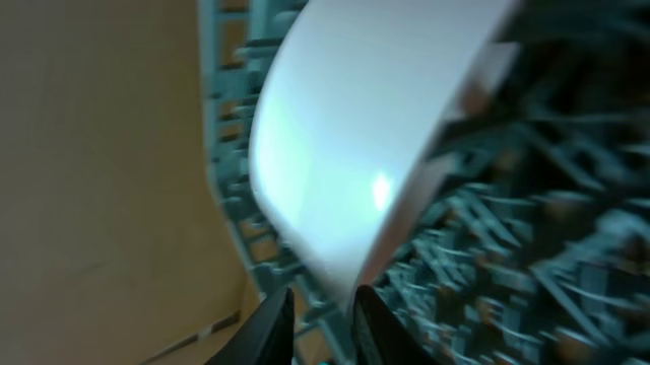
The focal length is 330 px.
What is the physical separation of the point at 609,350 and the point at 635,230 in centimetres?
6.2

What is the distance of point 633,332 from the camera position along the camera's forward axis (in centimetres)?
14.6

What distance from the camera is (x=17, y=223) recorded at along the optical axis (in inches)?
15.49

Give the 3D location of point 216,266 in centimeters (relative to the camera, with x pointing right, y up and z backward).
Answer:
(-24.4, -19.7, -76.3)

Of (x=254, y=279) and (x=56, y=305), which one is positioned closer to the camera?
(x=254, y=279)

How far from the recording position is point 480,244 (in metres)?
0.201

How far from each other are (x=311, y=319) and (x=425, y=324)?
0.402 ft

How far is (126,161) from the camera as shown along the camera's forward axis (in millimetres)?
413

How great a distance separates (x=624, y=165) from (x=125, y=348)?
102.7 centimetres

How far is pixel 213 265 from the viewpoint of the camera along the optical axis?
749mm

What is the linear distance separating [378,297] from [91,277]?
623 mm

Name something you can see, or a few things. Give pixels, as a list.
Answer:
- small white bowl (355,132)

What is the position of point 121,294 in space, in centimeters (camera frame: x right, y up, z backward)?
(-38.9, -22.0, -63.3)

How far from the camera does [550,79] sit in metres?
0.147

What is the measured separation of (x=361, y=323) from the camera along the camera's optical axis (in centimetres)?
7.6

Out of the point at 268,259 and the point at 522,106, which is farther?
the point at 268,259

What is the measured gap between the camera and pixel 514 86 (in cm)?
16.0

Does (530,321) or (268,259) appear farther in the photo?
(268,259)
